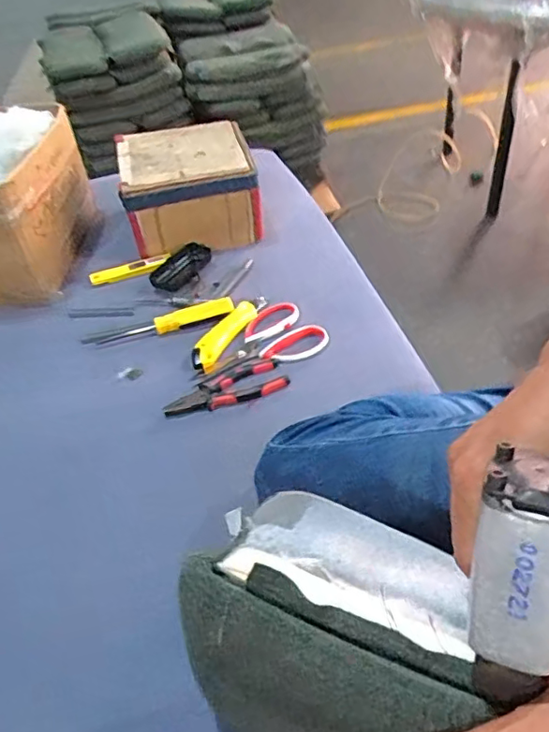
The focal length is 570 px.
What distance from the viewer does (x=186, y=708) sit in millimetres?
472

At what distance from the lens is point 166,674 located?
1.633ft

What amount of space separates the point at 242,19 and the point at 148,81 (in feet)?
1.92

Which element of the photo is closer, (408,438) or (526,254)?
(408,438)

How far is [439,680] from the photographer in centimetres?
29.7

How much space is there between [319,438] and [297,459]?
0.03m

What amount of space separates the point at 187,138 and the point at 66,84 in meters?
1.17

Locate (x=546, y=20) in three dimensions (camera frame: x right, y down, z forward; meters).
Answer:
(0.800, -1.018, 1.684)

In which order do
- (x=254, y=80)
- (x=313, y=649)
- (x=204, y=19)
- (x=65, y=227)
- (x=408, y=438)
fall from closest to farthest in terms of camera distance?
1. (x=313, y=649)
2. (x=408, y=438)
3. (x=65, y=227)
4. (x=254, y=80)
5. (x=204, y=19)

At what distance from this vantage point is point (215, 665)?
0.37 meters

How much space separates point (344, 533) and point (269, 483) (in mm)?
153

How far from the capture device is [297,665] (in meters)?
0.32

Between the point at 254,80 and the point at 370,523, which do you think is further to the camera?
the point at 254,80

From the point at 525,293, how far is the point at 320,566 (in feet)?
6.82

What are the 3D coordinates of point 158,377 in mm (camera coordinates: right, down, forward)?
(-154, 16, 765)

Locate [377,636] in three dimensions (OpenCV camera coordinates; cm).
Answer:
(5.6, 14.7, 31.1)

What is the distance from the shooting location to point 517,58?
6.246 feet

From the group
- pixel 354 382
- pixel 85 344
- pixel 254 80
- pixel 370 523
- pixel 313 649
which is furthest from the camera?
pixel 254 80

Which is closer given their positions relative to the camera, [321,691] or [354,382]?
[321,691]

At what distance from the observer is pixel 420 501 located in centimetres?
45.5

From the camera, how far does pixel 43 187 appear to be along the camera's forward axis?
2.842 ft

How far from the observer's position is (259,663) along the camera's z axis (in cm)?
34.5

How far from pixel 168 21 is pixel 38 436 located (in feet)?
7.54
